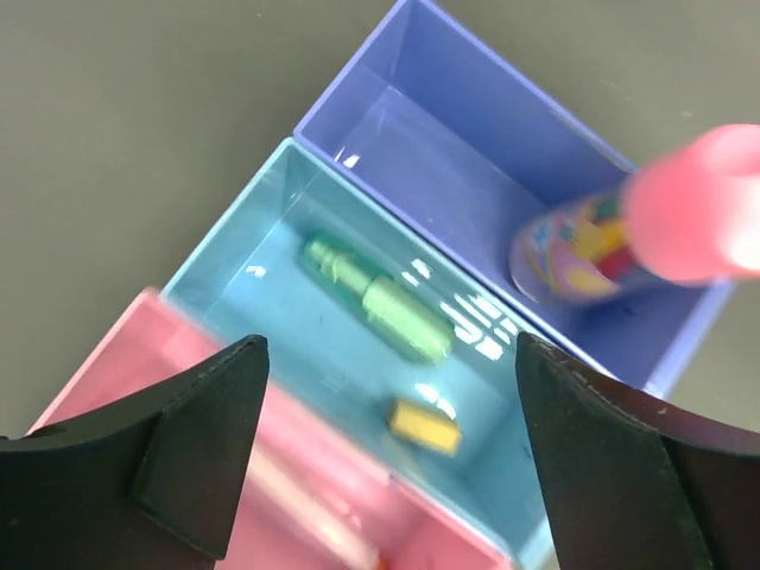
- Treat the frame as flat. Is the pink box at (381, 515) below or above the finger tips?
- below
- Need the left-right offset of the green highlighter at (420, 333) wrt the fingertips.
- right by 16 mm
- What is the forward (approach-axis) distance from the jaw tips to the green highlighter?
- ~50 mm
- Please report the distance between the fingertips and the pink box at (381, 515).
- ~136 mm
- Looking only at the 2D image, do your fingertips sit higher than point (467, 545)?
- yes
